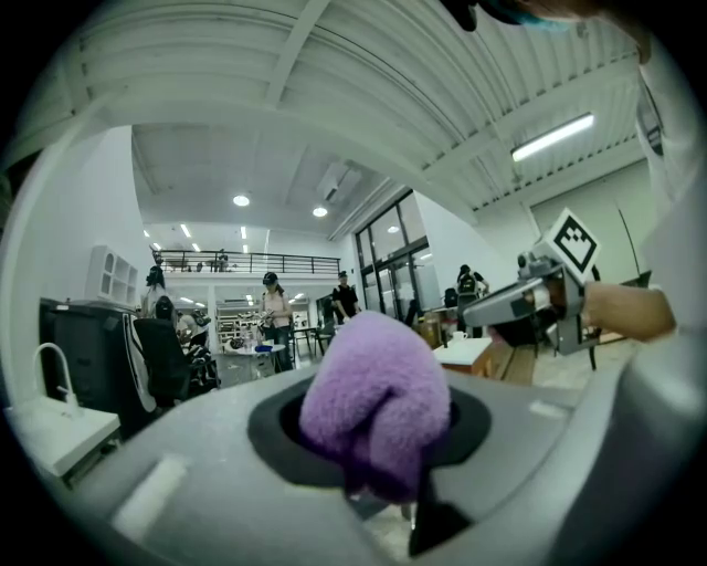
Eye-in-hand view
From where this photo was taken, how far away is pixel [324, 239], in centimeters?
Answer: Close to 797.6 cm.
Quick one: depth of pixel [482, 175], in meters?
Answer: 2.047 m or so.
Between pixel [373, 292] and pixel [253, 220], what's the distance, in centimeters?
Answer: My estimate is 590.9 cm.
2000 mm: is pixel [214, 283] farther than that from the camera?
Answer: Yep
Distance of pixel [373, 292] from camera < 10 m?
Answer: Yep
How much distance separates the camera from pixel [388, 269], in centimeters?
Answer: It's about 598.7 cm away.
